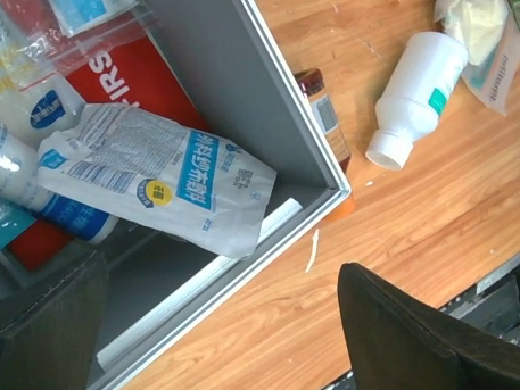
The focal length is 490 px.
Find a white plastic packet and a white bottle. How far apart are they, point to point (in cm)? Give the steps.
White plastic packet: at (164, 174), depth ≈ 23.7 cm
White bottle: at (412, 102), depth ≈ 34.6 cm
Gap across the image ≈ 17.2 cm
Depth gap = 34.6 - 23.7 = 10.9 cm
Straight-line distance = √(gap across the image² + depth gap²) = √(17.2² + 10.9²) = 20.4 cm
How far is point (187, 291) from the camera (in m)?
0.213
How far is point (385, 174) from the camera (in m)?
0.394
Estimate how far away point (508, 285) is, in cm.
47.4
